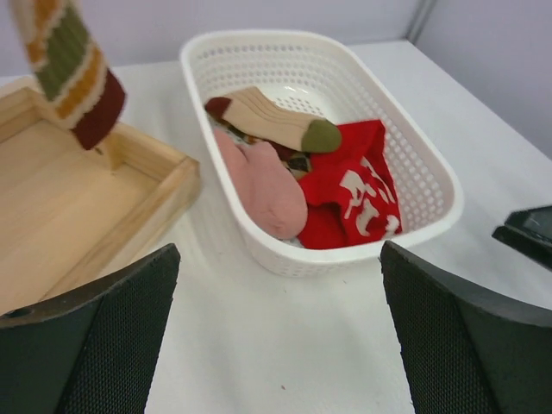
| camera distance difference pixel (x=233, y=84) vs pixel (x=235, y=398) | 22 cm. |
| depth at pixel (x=364, y=98) | 45 cm. |
| farther object (pixel (x=50, y=64) | pixel (x=285, y=172)) | Pixel (x=285, y=172). |
| pixel (x=364, y=98) → pixel (x=233, y=84) length | 19 cm. |
| measured distance pixel (x=50, y=64) to pixel (x=487, y=373) | 29 cm. |
| camera depth of pixel (x=246, y=218) | 27 cm. |
